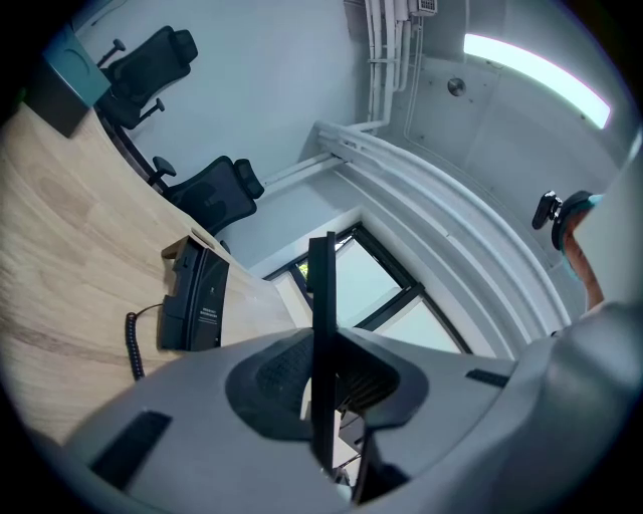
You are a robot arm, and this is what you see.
Query: Depth of point [220, 313] from the viewer in metres? Digits only.
Result: 0.24
Query: Estimate depth: point [275, 187]. Measure in metres. Digits only.
Result: 1.44
Query: Between point [312, 184] and point [181, 280], which is further from where the shot was taken?
Result: point [312, 184]
Query: quick check: point [222, 202] or point [270, 216] closer to cam?
Result: point [222, 202]
Query: What depth would a depth sensor at the camera report for point [254, 171] in metres? Digits only.
Result: 1.58
Query: Give an estimate of the distance between point [222, 202] and point [181, 280]. Measure in metres. Digits only.
Result: 1.01
